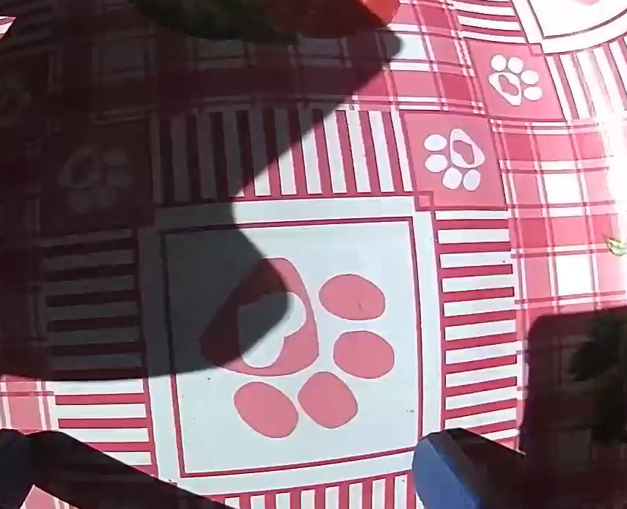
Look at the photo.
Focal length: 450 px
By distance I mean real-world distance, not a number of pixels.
distance from pixel (501, 450) to pixel (43, 242)	5.7 in.
pixel (587, 402) vs pixel (43, 242) closest	Pixel (43, 242).
pixel (501, 450) camera range	4.8 in.
pixel (172, 441) depth estimate	4.1 in.
camera range to pixel (397, 220)	4.8 in.
pixel (497, 124) depth	5.2 in.
sensor-to-pixel (35, 34) distance	4.3 in.
pixel (497, 124) distance from pixel (172, 441)	5.2 in.
